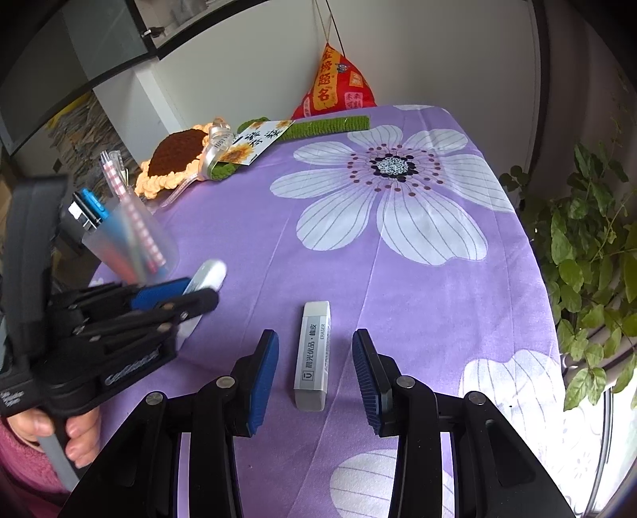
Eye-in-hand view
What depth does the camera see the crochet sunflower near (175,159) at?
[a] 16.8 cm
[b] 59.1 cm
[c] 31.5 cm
c
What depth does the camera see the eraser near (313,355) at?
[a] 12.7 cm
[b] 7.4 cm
a
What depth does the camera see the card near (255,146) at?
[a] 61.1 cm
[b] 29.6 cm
b
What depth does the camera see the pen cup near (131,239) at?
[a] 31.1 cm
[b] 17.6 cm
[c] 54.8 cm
b
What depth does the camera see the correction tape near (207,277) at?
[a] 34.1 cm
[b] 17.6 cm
b
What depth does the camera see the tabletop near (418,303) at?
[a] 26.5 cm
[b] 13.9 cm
b
